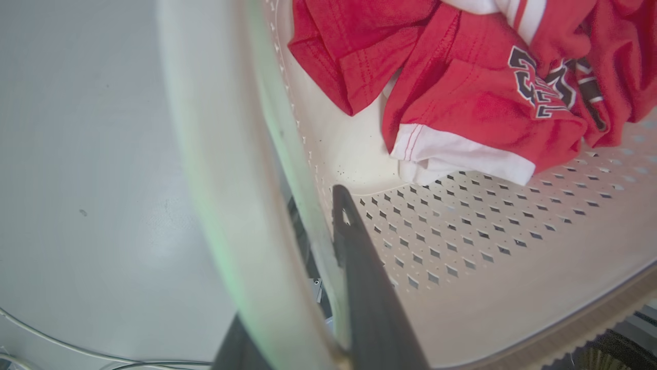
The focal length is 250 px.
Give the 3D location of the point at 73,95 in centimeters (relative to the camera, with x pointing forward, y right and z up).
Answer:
(34.8, -36.9, 12.0)

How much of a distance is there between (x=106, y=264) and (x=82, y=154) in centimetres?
19.2

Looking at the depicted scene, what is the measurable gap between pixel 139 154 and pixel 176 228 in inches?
5.28

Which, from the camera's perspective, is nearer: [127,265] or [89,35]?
[89,35]

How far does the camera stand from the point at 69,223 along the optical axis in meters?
0.395

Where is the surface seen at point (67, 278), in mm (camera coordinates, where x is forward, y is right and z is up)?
(415, -454, -175)

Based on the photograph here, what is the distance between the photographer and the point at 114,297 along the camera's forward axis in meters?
0.441

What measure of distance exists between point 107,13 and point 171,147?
20.0cm

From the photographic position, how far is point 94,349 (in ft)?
1.519

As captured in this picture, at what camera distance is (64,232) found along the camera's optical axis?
396mm

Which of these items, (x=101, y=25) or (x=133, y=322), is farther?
(x=133, y=322)

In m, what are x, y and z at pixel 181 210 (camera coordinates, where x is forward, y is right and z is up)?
(0.421, -0.245, -0.056)

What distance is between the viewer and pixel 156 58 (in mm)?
352

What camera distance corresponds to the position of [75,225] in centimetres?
39.7

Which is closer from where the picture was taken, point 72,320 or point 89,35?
point 89,35

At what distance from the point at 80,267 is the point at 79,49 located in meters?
0.354

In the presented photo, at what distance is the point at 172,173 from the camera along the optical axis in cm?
40.0

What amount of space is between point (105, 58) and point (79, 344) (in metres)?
0.531

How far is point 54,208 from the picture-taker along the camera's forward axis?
1.273 feet

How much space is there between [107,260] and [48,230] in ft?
0.336

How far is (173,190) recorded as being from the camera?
0.408 meters
